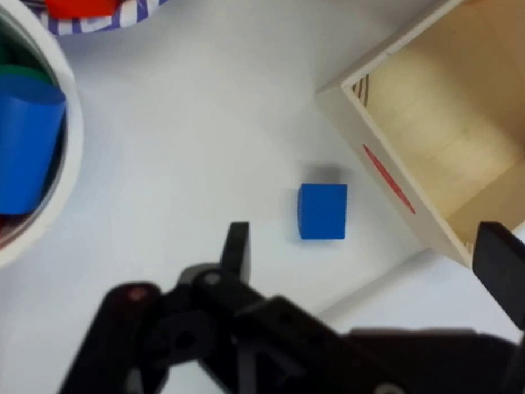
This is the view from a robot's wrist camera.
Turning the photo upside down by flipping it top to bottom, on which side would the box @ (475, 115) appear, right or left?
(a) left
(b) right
(b)
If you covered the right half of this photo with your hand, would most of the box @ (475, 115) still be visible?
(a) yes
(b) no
(b)
